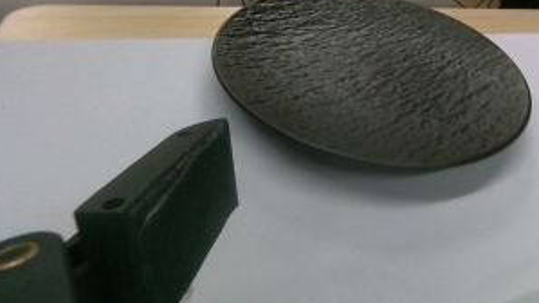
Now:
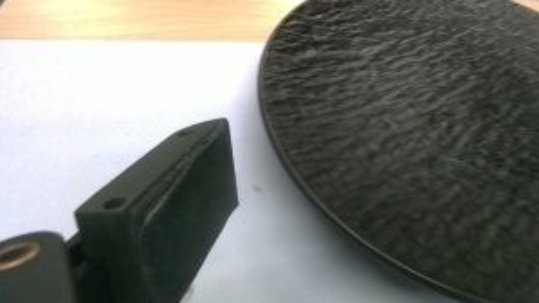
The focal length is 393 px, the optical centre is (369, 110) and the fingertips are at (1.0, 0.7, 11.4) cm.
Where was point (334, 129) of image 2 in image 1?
[269, 82]
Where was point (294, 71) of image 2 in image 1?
[239, 48]
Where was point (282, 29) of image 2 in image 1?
[229, 23]
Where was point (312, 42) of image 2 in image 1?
[253, 32]
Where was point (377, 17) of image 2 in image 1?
[304, 16]
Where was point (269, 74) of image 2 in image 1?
[220, 49]
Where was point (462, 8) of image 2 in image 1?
[372, 8]
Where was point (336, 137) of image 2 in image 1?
[270, 87]
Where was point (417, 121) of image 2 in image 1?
[332, 80]
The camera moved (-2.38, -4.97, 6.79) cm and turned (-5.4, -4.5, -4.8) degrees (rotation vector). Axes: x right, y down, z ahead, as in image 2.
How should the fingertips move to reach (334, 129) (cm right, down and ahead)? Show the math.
In image 1: (269, 82)
Lens distortion: small
With the camera's turn undone = (269, 82) rotated by (5.4, 4.5, 4.8) degrees = (304, 38)
Shift in y = 38 - 129 = -91 px
Pixels from centre = 38 - 110 = -72 px
Depth = (focal length * move down - pixels from centre * move ahead) / shift = (393 * (-4.97) - (-72) * 6.79) / (-91) = (-1953.21 - (-488.88)) / (-91) = -1464.33 / (-91) = 16.1 cm
Right of the camera = (x - centre x) * depth / focal length = (334 - 369) * 16.1 / 393 = -1.4 cm
Down from the camera = (y - centre y) * depth / focal length = (129 - 110) * 16.1 / 393 = 0.8 cm
From the fingertips = (right, down, depth) - fingertips = (-1.4, 0.8, 16.1) - (1.0, 0.7, 11.4) = (-2.4, 0.1, 4.7) cm
Is that point where the fingertips would close? no
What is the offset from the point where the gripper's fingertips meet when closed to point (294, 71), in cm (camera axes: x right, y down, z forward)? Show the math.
In image 1: (239, 48)
Lens distortion: small
With the camera's turn undone = (239, 48) rotated by (5.4, 4.5, 4.8) degrees = (277, 2)
Shift in y = 2 - 71 = -69 px
Pixels from centre = 2 - 110 = -108 px
Depth = (focal length * move down - pixels from centre * move ahead) / shift = (393 * (-4.97) - (-108) * 6.79) / (-69) = (-1953.21 - (-733.32)) / (-69) = -1219.89 / (-69) = 17.7 cm
Right of the camera = (x - centre x) * depth / focal length = (294 - 369) * 17.7 / 393 = -3.4 cm
Down from the camera = (y - centre y) * depth / focal length = (71 - 110) * 17.7 / 393 = -1.8 cm
From the fingertips = (right, down, depth) - fingertips = (-3.4, -1.8, 17.7) - (1.0, 0.7, 11.4) = (-4.4, -2.5, 6.3) cm
Is that point where the fingertips would close? no
